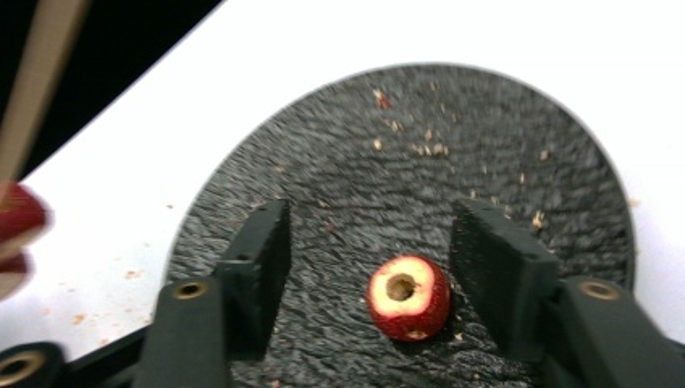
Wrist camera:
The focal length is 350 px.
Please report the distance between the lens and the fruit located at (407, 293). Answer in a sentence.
Measured from the camera, the fruit located at (407, 293) is 12.7 centimeters away.
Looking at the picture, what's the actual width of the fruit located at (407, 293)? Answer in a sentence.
To grasp the fruit located at (407, 293), the gripper must open about 3.0 centimeters.
